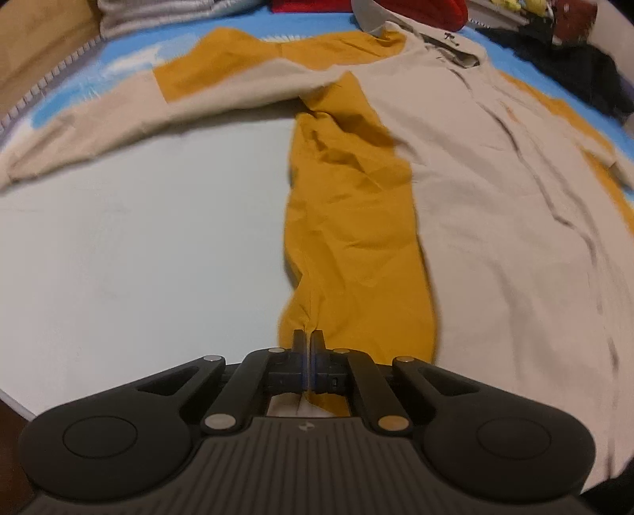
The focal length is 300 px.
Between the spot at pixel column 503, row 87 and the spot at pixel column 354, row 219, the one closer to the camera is the spot at pixel column 354, row 219.
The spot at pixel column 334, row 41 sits 38cm from the camera.
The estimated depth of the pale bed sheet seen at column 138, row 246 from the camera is 22cm.
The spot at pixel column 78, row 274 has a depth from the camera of 20cm.
